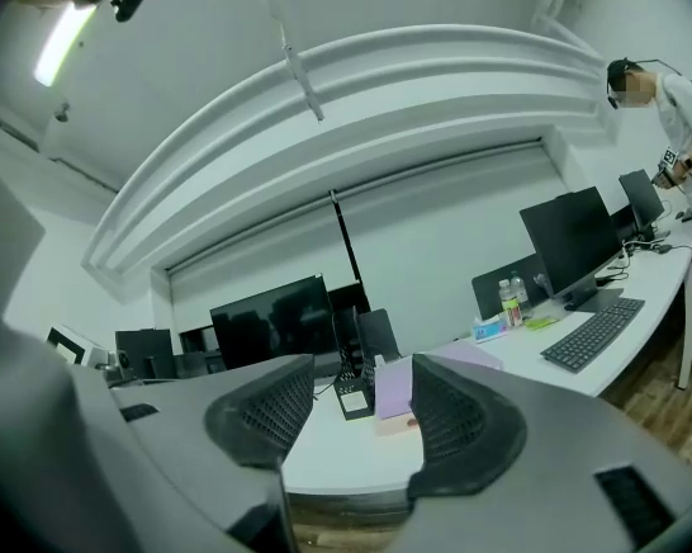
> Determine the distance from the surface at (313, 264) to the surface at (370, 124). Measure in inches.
approximately 36.6 in
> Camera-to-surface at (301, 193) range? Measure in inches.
approximately 44.2 in
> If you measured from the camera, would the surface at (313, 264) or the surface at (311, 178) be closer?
the surface at (311, 178)
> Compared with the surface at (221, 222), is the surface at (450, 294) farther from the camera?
nope
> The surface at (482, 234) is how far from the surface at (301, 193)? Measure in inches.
approximately 45.6 in
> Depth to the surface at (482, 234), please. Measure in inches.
approximately 38.7 in
